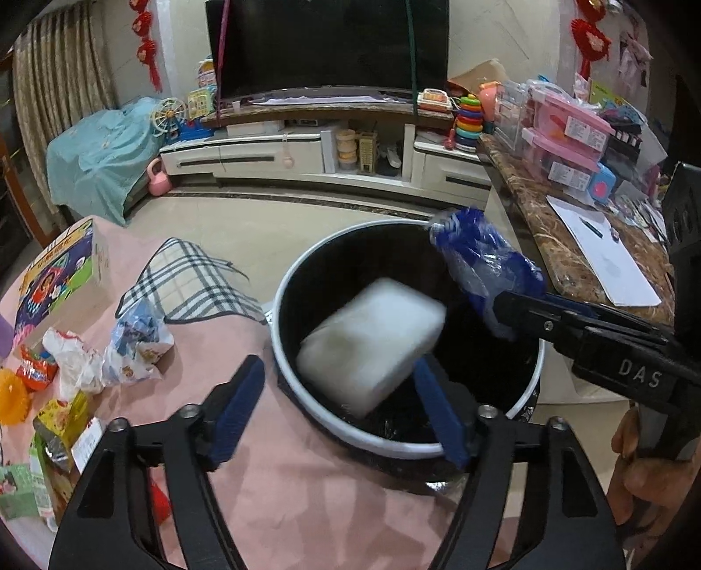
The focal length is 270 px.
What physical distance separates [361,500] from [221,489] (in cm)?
8.8

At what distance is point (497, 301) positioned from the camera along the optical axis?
132mm

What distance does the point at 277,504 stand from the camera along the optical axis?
12.0 cm

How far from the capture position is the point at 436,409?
85mm

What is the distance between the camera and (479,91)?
77.7cm

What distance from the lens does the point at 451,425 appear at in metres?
0.072

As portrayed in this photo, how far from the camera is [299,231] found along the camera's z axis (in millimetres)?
1094

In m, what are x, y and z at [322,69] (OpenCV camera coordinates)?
(-0.073, -1.018, 0.950)

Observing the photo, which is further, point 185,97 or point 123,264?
point 185,97

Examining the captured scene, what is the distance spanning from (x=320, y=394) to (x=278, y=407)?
0.030m

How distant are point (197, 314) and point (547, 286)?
1.335ft

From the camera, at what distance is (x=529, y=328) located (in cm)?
11.2

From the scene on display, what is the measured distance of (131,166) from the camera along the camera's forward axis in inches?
46.11

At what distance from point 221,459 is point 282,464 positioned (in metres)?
0.090

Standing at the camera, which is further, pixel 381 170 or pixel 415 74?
pixel 381 170

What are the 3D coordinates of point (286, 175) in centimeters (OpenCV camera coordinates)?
(-25.0, -55.7, 122.8)

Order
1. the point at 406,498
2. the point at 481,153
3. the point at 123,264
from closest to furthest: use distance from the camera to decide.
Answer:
the point at 406,498 → the point at 123,264 → the point at 481,153

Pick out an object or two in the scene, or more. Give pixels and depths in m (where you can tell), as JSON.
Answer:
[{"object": "white foam block", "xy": [373, 342]}, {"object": "colourful box", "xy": [57, 276]}, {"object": "low white cabinet", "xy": [263, 154], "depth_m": 1.166}, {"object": "pink tablecloth", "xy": [272, 491], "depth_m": 0.125}, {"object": "big dark television", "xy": [329, 44]}, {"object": "plaid cloth", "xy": [193, 281], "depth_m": 0.242}]
